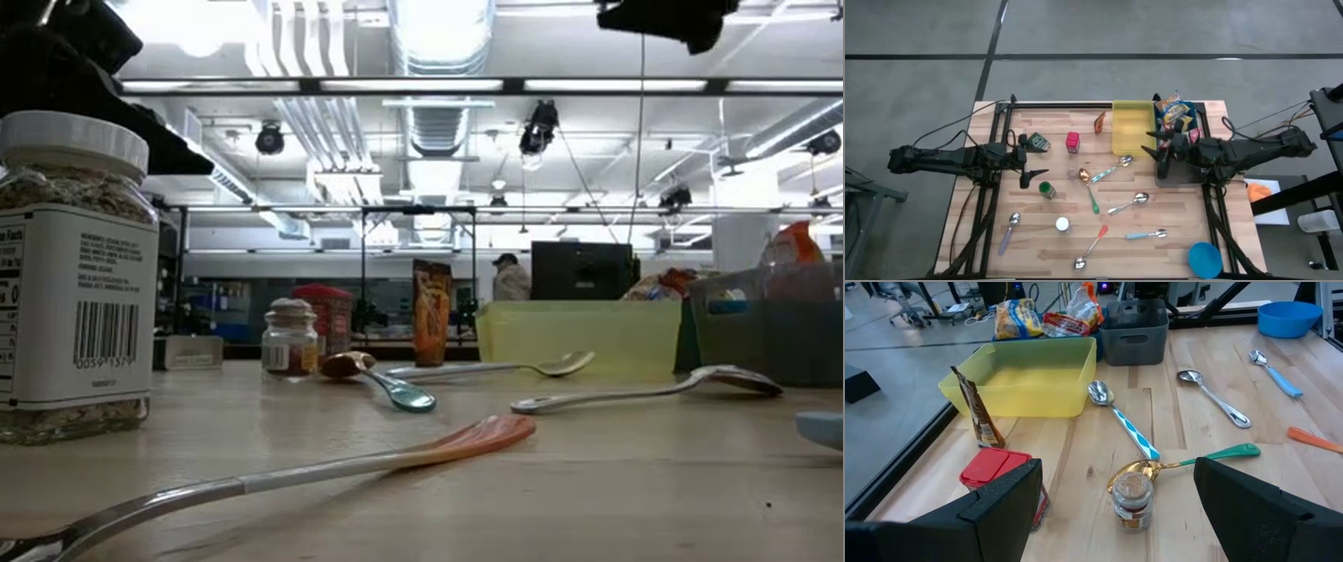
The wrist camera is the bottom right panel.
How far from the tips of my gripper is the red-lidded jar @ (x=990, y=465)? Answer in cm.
18.0 cm
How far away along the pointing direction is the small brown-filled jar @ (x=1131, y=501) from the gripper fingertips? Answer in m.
0.099 m
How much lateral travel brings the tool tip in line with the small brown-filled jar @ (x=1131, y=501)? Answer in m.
right by 0.022 m
